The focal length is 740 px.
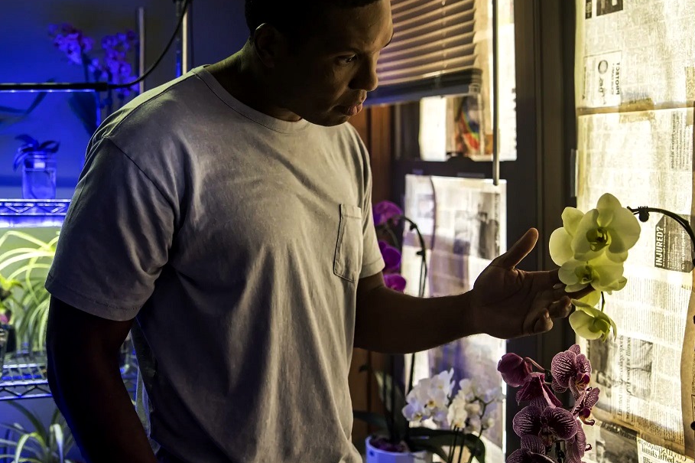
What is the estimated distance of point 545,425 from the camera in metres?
0.95

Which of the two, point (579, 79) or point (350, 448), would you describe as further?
point (579, 79)

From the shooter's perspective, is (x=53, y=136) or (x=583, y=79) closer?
(x=583, y=79)

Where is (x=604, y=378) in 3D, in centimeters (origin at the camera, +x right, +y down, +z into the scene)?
(46, 26, 137)

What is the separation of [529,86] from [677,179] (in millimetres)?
334

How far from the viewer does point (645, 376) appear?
4.20ft

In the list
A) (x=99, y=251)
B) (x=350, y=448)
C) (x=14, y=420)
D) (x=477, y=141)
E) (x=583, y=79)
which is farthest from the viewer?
(x=14, y=420)

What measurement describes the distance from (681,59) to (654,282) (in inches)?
14.2

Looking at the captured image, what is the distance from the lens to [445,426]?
5.48 feet

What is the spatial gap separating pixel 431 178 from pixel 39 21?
1.28 metres

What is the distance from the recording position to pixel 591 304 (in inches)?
35.1

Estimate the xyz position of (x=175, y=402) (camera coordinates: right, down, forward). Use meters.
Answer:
(-0.23, 0.23, 0.98)

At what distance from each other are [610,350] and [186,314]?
0.78 meters

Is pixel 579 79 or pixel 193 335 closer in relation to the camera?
pixel 193 335

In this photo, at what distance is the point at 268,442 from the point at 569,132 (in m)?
0.83

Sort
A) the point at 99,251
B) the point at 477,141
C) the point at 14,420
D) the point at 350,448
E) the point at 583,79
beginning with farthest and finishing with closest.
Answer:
1. the point at 14,420
2. the point at 477,141
3. the point at 583,79
4. the point at 350,448
5. the point at 99,251

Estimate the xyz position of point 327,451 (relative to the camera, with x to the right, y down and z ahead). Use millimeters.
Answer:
(-28, 304, 1039)

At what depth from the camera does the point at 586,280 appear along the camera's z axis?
863mm

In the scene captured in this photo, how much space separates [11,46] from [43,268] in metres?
0.68

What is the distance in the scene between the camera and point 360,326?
3.99ft

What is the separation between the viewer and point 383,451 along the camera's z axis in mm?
1844

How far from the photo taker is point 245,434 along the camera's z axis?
96 cm

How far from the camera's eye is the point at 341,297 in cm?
109
